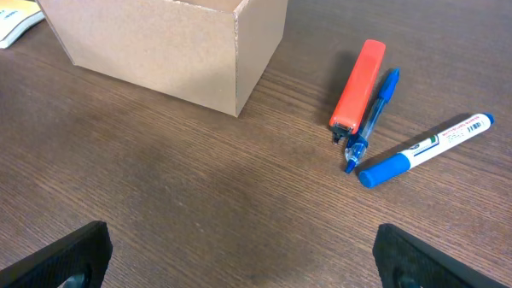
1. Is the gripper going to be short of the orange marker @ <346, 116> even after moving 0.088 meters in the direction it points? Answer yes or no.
Yes.
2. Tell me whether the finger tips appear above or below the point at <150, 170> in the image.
Below.
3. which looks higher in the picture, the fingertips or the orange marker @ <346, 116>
The orange marker @ <346, 116>.
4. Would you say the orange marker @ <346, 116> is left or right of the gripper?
Right.
